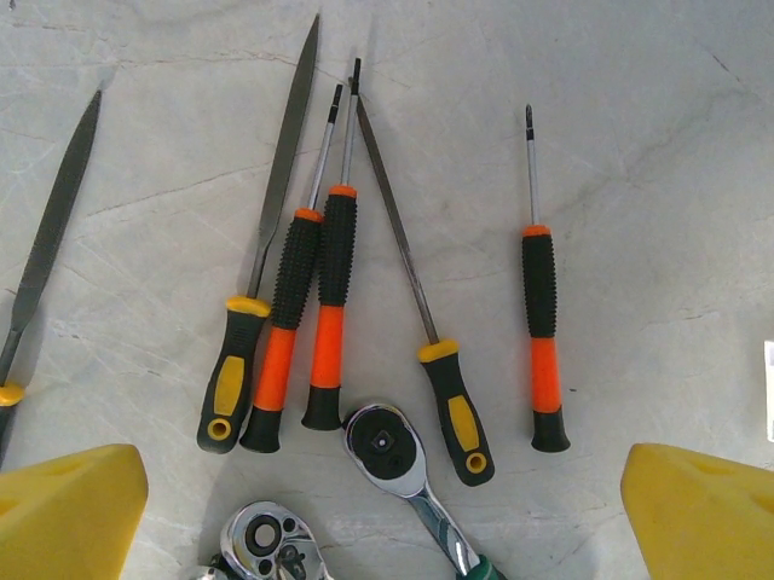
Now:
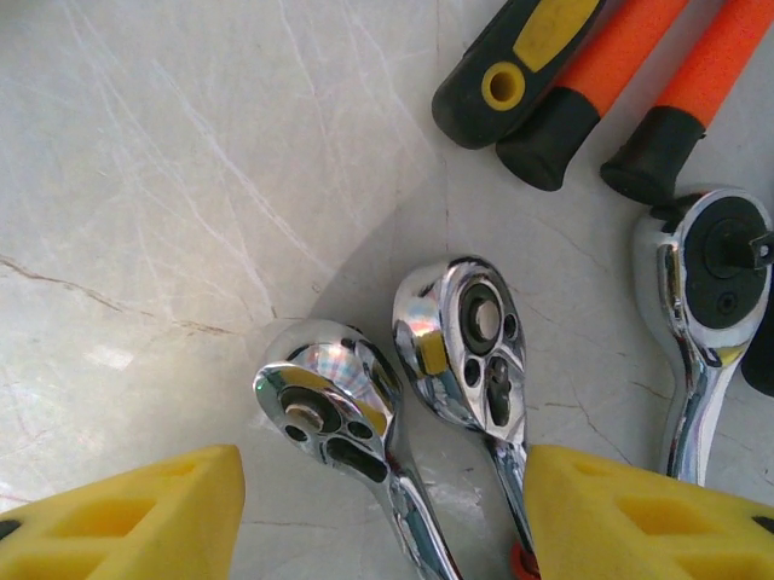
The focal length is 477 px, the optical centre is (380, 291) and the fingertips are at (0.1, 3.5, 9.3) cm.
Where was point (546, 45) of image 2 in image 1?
[229, 402]
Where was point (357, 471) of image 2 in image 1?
out of view
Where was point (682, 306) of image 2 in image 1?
[370, 477]
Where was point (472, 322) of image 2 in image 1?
[254, 541]
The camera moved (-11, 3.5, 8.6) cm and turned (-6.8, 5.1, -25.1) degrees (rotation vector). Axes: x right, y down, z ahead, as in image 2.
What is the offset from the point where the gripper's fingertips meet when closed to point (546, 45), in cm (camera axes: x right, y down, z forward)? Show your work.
Match in image 1: (229, 402)
Lens distortion: small
Without the rotation = (229, 402) rotated by (6.8, -5.1, 25.1) degrees = (162, 263)
Shift in x = 162 - 546 = -384 px
Pixels from centre = 162 - 380 = -218 px
Depth = (focal length * move right - pixels from centre * move ahead) / shift = (477 * (-11) - (-218) * 8.6) / (-384) = (-5247 - (-1874.8)) / (-384) = -3372.2 / (-384) = 8.8 cm
Right of the camera = (x - centre x) * depth / focal length = (546 - 380) * 8.8 / 477 = 3.1 cm
Down from the camera = (y - centre y) * depth / focal length = (45 - 291) * 8.8 / 477 = -4.5 cm
From the fingertips = (right, down, depth) - fingertips = (3.1, -4.5, 8.8) - (0.1, 3.5, 9.3) = (3.0, -8.0, -0.5) cm
Between the fingers? no
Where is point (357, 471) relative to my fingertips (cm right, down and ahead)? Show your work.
Match in image 1: out of view, so can't triangulate
Depth by eye: about 10.0 cm
Right of the camera = (x - centre x) * depth / focal length = (357 - 380) * 10.0 / 477 = -0.5 cm
Down from the camera = (y - centre y) * depth / focal length = (471 - 291) * 10.0 / 477 = 3.8 cm
From the fingertips = (right, down, depth) - fingertips = (-0.5, 3.8, 10.0) - (0.1, 3.5, 9.3) = (-0.6, 0.3, 0.7) cm
Between the fingers? maybe
